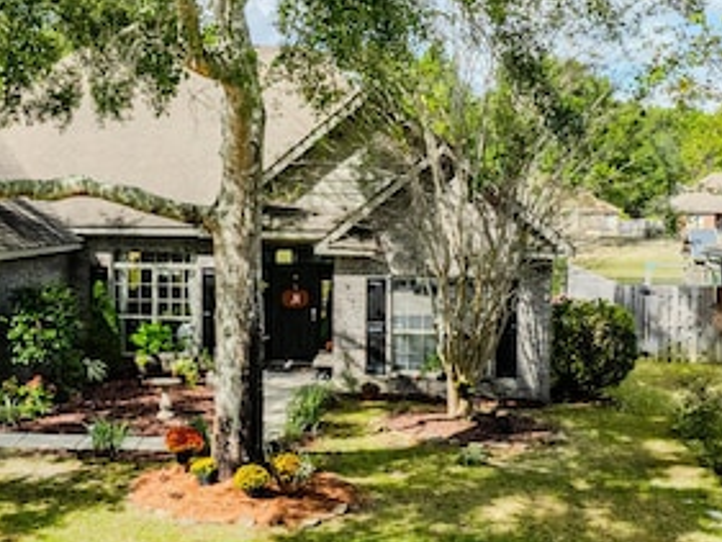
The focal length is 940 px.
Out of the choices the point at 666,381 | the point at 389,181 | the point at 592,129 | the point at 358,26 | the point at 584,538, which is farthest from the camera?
the point at 666,381

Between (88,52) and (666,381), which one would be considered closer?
(88,52)

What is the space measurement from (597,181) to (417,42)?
6.80 meters

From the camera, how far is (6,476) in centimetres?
1255

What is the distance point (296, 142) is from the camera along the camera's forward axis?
67.5 feet

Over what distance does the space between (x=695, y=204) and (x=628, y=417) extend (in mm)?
57250

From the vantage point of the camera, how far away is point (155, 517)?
1110 cm

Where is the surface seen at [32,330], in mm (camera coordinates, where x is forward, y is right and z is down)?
(16180, -5845, 1055)

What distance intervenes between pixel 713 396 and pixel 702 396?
7.88ft

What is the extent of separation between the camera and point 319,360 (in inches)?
789

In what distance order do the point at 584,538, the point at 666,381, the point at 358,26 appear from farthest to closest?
the point at 666,381, the point at 584,538, the point at 358,26

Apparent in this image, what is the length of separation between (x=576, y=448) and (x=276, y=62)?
7662 mm

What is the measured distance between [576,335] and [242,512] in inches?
396

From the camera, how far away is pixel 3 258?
51.0 ft

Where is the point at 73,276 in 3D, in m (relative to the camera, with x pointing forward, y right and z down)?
(19.44, -6.12, 0.11)

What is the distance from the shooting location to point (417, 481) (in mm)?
13112

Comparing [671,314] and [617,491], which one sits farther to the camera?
[671,314]

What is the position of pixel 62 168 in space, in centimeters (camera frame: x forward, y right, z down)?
(2037, -666, -230)

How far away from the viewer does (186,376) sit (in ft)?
62.5

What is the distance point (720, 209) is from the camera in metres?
68.9

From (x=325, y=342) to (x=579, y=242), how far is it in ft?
19.1

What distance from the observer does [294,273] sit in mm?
20619

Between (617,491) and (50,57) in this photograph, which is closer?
(50,57)
